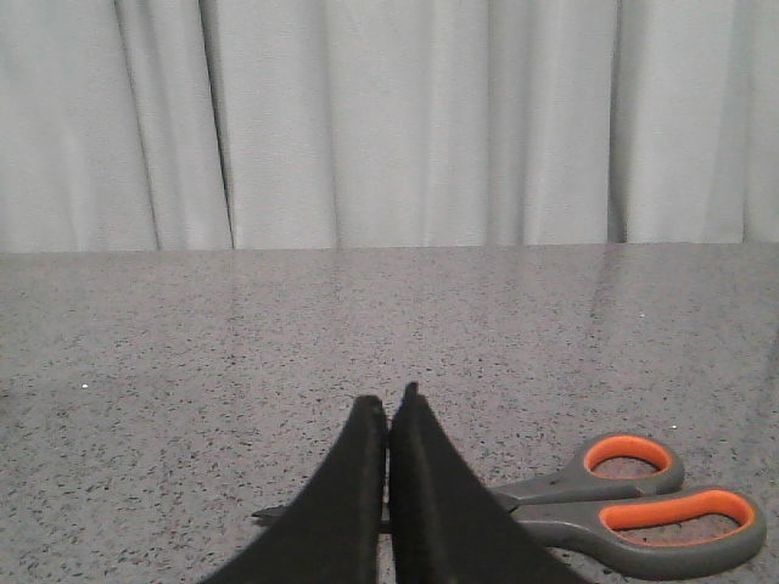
left or right the scissors at [633, 514] ... Right.
the scissors at [633, 514] distance along gripper axis ... 9.3 centimetres.
